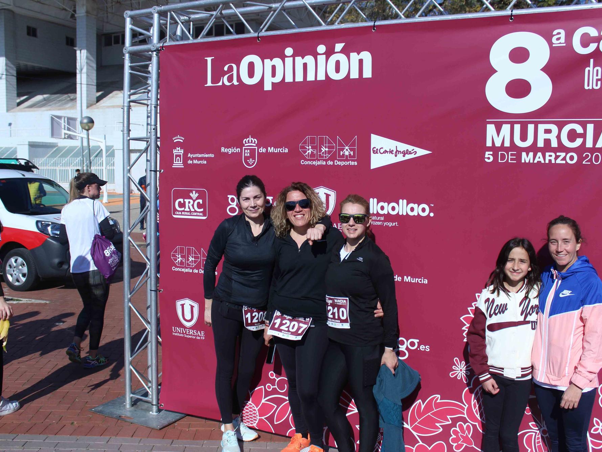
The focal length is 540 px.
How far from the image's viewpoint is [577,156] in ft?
11.2

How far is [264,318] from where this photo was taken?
393 cm

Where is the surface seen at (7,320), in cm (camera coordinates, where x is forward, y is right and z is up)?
(436, -236, -76)

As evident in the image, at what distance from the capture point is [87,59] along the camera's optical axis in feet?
121

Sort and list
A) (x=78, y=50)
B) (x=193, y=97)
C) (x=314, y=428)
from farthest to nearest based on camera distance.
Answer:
(x=78, y=50)
(x=193, y=97)
(x=314, y=428)

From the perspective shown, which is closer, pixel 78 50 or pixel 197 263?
pixel 197 263

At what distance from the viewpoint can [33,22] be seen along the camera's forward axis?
4109 cm

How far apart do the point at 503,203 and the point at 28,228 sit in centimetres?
790

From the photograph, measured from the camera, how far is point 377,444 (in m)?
4.01

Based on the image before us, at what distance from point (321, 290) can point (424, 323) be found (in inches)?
31.9

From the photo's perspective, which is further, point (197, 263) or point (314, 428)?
point (197, 263)

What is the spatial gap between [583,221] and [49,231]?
8.04 m

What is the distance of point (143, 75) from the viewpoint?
5121mm

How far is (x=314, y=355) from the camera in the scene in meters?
3.65

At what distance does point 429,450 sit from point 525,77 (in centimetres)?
265

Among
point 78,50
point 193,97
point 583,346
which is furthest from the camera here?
point 78,50

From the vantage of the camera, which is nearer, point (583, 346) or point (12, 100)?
point (583, 346)

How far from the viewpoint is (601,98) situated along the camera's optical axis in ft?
11.0

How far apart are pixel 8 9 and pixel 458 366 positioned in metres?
44.3

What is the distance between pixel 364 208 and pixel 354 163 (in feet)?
2.01

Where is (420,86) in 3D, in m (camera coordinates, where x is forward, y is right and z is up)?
(3.76, 0.82, 0.96)

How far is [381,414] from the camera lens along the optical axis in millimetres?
3606

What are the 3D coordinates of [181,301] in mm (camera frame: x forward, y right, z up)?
(4665, -1024, -646)
